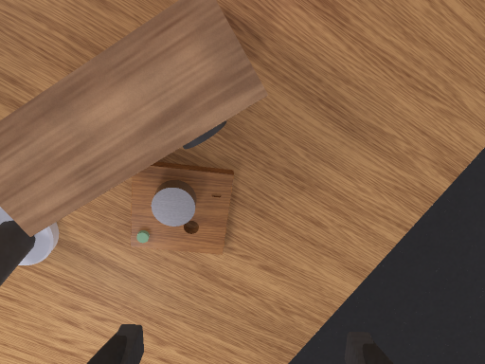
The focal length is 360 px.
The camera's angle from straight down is 23 degrees.
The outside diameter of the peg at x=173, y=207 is 5 cm.
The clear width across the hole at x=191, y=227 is 2 cm.
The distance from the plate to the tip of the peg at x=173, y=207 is 2 cm.
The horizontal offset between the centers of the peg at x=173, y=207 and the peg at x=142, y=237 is 7 cm.
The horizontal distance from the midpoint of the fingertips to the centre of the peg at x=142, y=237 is 19 cm.
